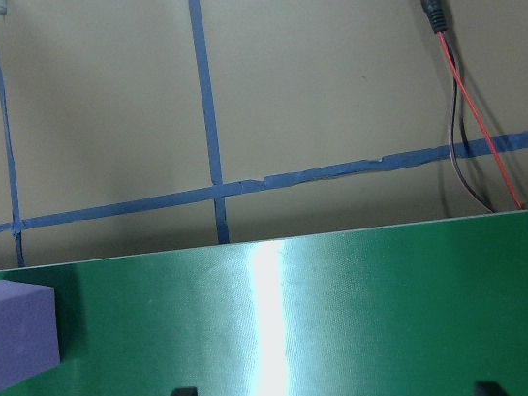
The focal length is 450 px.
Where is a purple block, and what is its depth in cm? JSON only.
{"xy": [22, 343], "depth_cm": 31.1}
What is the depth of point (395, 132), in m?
0.299
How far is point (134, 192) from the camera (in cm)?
39.5
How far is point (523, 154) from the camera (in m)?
0.269
